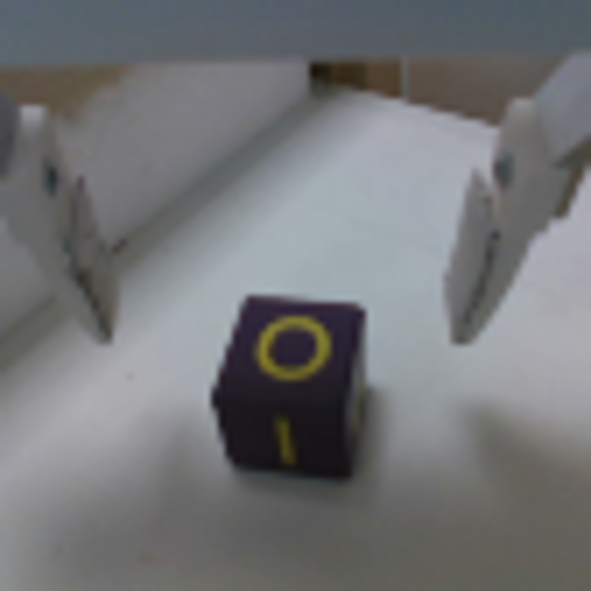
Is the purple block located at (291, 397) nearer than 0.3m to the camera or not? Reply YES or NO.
YES

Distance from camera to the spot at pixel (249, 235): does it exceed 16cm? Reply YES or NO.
YES

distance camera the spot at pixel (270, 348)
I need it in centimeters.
18.0cm

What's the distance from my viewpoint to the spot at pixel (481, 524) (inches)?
7.3in

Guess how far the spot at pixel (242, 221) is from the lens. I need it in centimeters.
26.6cm

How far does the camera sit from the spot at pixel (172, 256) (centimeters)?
25.6cm

